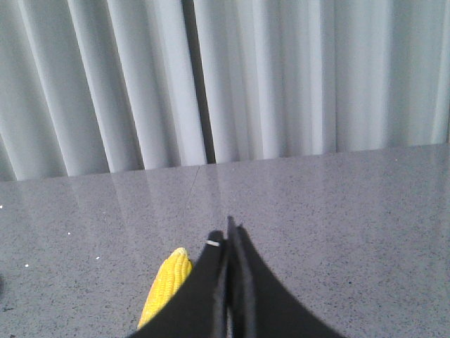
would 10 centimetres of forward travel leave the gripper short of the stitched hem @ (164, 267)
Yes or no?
Can't see any stitched hem
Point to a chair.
Can't see any chair
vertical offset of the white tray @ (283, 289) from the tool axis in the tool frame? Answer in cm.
Can't see any white tray
